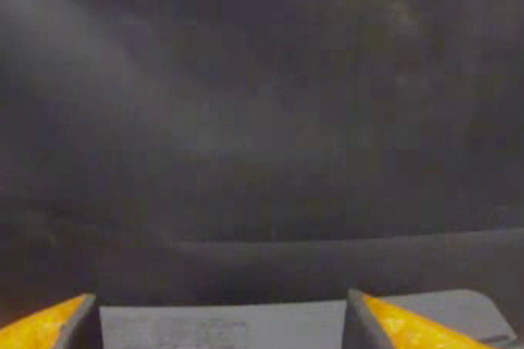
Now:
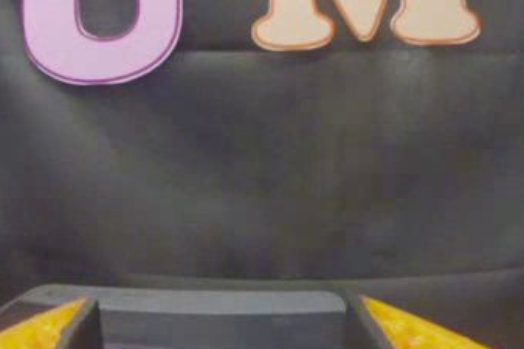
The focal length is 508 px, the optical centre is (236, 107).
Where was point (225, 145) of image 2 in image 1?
[316, 65]
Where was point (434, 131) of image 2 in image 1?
out of view
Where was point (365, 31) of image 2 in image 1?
out of view
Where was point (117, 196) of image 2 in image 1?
[155, 140]
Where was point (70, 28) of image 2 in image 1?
out of view
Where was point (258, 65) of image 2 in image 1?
out of view
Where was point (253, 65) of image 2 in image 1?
out of view
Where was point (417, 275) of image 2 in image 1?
out of view
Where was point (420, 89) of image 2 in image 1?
out of view
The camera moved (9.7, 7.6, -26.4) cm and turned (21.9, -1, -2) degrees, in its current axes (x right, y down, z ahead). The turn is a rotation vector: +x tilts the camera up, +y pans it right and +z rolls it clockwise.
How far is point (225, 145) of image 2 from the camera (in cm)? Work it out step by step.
In image 1: (316, 65)
Lens distortion: too large to triangulate
Estimated depth ≈ 71.9 cm
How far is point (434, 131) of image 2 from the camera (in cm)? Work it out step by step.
In image 1: out of view, so can't triangulate
Estimated depth ≈ 69.8 cm
